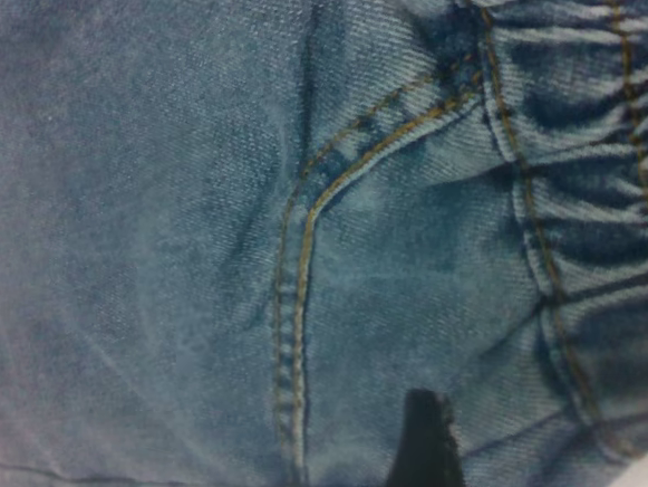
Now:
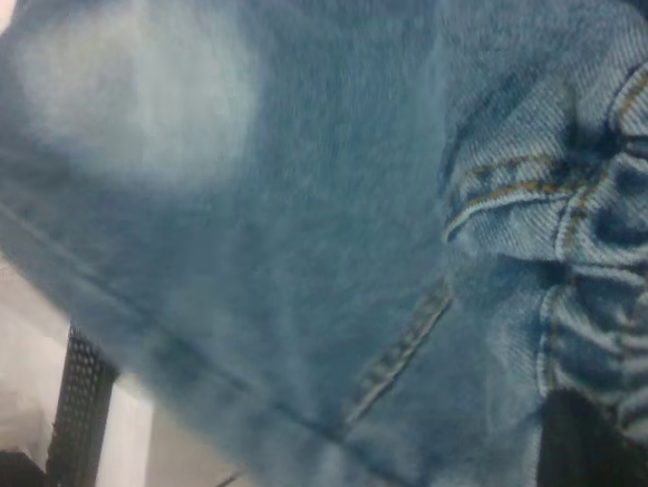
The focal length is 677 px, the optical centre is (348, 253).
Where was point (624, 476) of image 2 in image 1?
on the gripper
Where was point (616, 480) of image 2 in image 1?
on the gripper
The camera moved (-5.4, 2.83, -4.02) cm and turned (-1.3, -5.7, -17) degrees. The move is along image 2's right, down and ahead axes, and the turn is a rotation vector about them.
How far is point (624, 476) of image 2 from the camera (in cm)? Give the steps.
Same point in image 1: it moves with the camera, so can't triangulate
Depth ≈ 9.3 cm
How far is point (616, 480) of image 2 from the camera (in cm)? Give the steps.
Same point in image 1: it moves with the camera, so can't triangulate
Depth ≈ 9.2 cm
